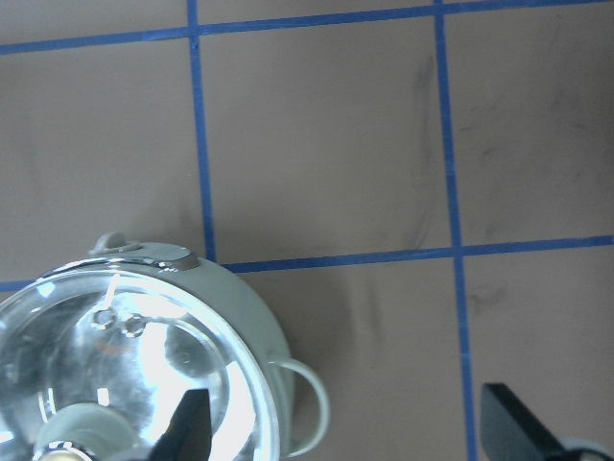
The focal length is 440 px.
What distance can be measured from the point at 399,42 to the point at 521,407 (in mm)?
389

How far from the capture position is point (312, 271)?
0.44 meters

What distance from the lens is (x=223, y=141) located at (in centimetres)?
44.1

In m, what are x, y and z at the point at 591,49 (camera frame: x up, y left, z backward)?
(0.175, -0.273, -0.432)

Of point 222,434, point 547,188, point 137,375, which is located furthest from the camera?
point 547,188

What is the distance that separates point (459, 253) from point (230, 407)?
25.6cm

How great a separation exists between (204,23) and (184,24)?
2.0 cm

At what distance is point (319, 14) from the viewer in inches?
17.18

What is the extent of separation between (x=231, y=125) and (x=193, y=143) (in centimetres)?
4.2

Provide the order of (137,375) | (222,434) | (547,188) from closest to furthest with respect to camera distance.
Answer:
(222,434), (137,375), (547,188)

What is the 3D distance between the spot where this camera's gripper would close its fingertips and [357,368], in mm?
296

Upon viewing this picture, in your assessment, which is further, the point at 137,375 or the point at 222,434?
the point at 137,375

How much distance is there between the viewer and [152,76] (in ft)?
1.45

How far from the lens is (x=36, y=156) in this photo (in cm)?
44.5

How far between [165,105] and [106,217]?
127mm

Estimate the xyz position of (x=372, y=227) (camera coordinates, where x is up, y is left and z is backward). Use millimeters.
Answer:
(0, -59, -439)

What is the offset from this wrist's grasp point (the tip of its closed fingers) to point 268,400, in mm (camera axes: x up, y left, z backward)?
(-66, 43, -164)

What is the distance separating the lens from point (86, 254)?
0.45 meters

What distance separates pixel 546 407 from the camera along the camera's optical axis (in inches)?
17.28

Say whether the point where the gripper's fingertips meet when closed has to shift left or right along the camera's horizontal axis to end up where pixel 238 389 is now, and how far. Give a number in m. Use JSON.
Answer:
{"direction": "left", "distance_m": 0.070}

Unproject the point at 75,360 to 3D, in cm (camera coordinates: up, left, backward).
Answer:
(-11.5, 20.5, -38.1)

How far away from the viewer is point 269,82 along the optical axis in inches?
17.27

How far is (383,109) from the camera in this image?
43.7 centimetres

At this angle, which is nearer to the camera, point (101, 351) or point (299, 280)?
point (101, 351)

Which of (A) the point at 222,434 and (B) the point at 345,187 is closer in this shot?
(A) the point at 222,434

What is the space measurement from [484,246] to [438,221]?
2.03 inches

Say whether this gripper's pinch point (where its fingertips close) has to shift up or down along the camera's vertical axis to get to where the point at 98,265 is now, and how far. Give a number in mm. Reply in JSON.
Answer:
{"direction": "up", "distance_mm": 32}
